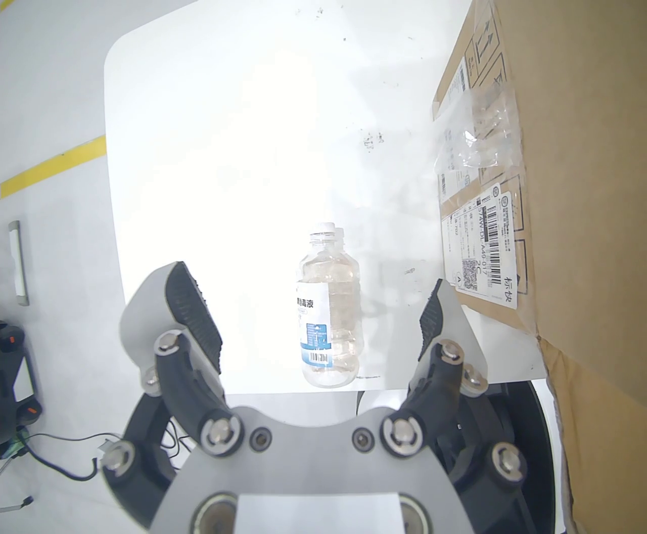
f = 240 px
Question: What distance is pixel (337, 260) from the camera at? Tell me briefly.
Answer: Around 27.4 cm.

Question: Next, the distance between pixel (407, 255) and pixel (482, 247). Tell me briefly.
Answer: Straight line: 11.0 cm.

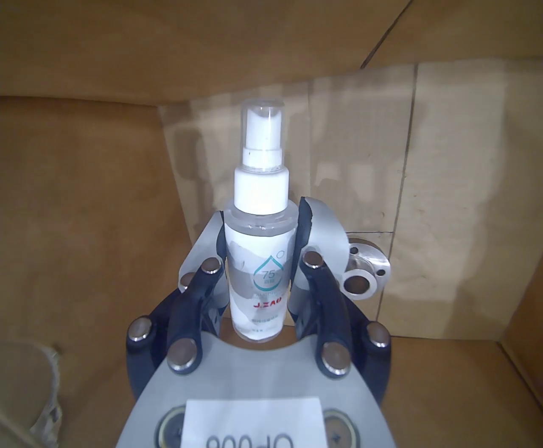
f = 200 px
Question: What distance is the small spray bottle @ (259, 275) from the camera at? Tell me briefly.
Answer: Around 11.0 cm.

Question: Next, the distance between pixel (216, 269) and the small spray bottle @ (259, 275). Tell me briefly.
Answer: Straight line: 3.1 cm.

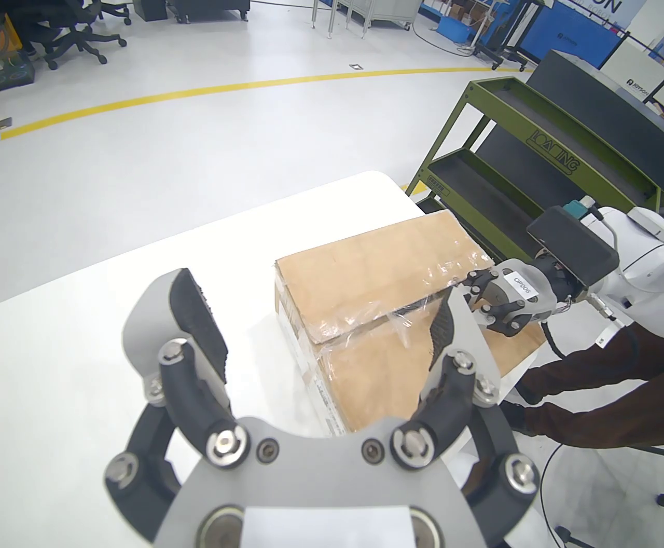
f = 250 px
Question: What distance is the green cart @ (506, 181) from the camera at? Tell me briefly.
Answer: Around 107.6 cm.

Question: Next, the distance between the box @ (362, 270) and the green cart @ (506, 181). Tell me briefly.
Answer: Straight line: 115.8 cm.

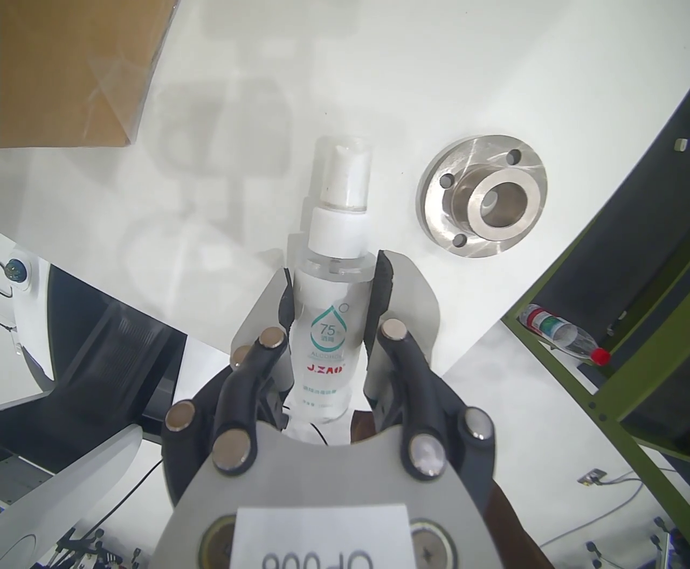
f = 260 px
Question: What distance is the bench @ (485, 63) from the camera at? Tell me briefly.
Answer: Around 10.3 cm.

Question: Next, the distance between the flange @ (483, 194) and pixel (242, 544). Tell me briefly.
Answer: Straight line: 12.7 cm.

